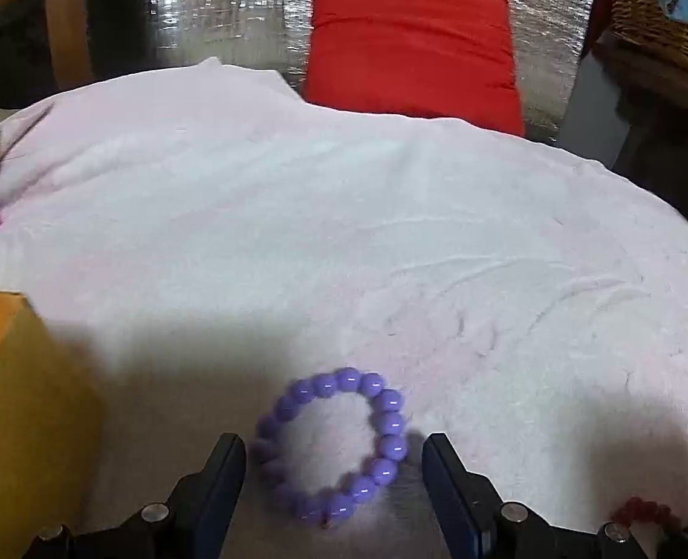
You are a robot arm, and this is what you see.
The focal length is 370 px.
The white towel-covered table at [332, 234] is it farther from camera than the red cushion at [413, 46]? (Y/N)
N.

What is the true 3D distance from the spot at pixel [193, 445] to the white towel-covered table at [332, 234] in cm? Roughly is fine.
14 cm.

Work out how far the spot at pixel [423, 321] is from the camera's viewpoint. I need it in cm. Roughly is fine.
17 cm.

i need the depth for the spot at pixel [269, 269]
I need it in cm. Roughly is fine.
19 cm.

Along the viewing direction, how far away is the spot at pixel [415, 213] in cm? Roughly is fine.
24 cm.

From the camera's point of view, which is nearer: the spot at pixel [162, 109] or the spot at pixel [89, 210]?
The spot at pixel [89, 210].

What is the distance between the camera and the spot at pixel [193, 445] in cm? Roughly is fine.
12 cm.

